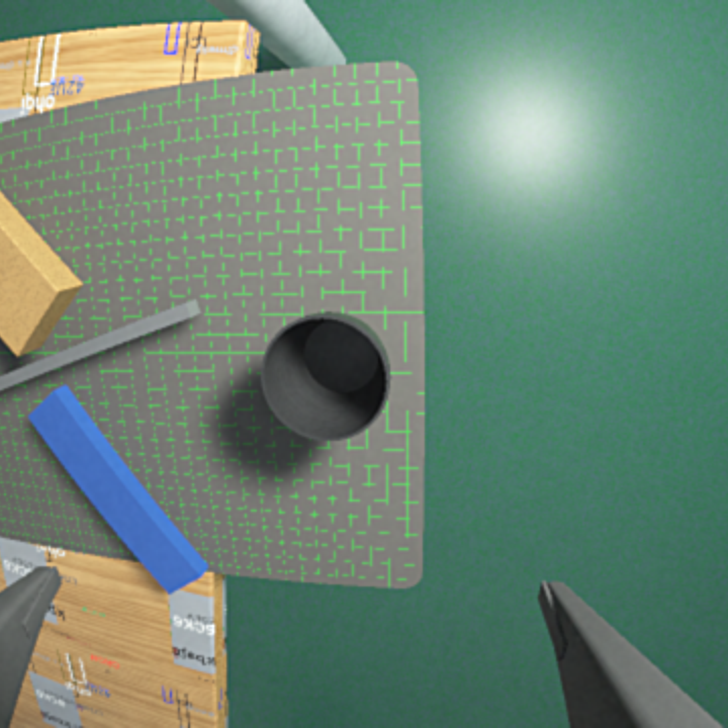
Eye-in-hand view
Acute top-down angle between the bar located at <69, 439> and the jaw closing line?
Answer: 53 degrees.
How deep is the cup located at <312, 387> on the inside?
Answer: 4.3 centimeters.
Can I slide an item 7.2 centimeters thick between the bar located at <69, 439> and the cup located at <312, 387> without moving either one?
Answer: Yep.
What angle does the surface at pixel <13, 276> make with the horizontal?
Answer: 0 degrees.
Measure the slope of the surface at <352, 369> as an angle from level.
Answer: 0 degrees.
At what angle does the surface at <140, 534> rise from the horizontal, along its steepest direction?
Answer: 0 degrees.
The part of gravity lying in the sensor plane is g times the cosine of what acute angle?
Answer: 73 degrees.
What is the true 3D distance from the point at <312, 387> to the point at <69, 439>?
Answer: 16.3 centimeters.
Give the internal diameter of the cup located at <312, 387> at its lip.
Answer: 5.6 centimeters.
